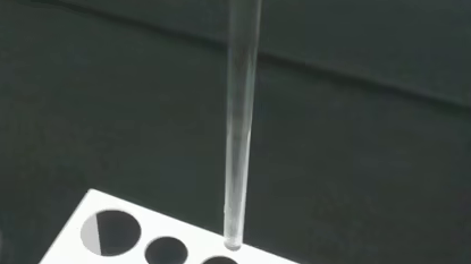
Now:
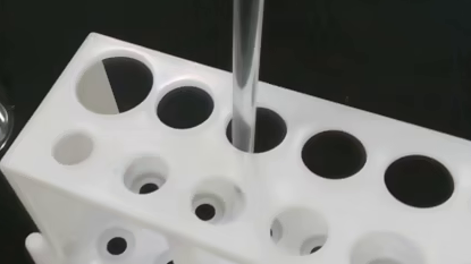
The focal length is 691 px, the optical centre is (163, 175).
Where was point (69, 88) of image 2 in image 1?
[77, 234]
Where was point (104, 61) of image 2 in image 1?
[99, 212]
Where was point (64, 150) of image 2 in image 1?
out of view
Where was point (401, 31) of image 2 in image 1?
[315, 188]
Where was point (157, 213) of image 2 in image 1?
out of view
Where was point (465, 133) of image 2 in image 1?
out of view
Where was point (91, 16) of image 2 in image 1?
[67, 159]
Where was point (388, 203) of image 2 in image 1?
out of view
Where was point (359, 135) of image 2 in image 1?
out of view
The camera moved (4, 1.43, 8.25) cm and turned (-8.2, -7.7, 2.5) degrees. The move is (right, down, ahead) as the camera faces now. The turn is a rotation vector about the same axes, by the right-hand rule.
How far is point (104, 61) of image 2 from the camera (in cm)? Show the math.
Same point in image 1: (99, 212)
Lens distortion: small
Corrected for the turn = (99, 212) rotated by (8.2, 7.7, -2.5) degrees = (192, 114)
Parallax in x = 192 - 104 = 88 px
Pixels from centre = 192 - 163 = 29 px
Depth = (focal length × move right - pixels from centre × move ahead) / parallax = (691 × 4 - 29 × 8.25) / 88 = (2764 - 239.25) / 88 = 2524.75 / 88 = 28.7 cm
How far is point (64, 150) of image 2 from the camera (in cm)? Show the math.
Same point in image 1: out of view, so can't triangulate
Depth ≈ 26.4 cm
